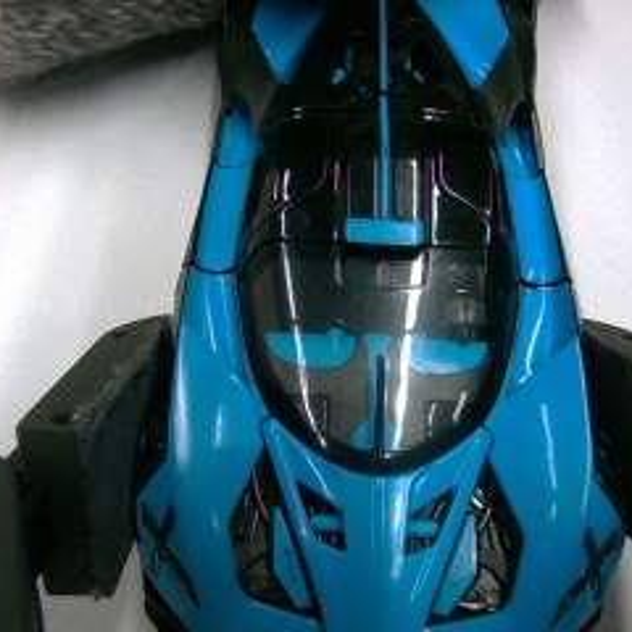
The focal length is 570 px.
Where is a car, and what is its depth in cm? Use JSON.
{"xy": [375, 467], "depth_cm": 6.8}
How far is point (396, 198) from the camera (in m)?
0.083
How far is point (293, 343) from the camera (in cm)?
7.6
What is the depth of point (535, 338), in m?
0.077
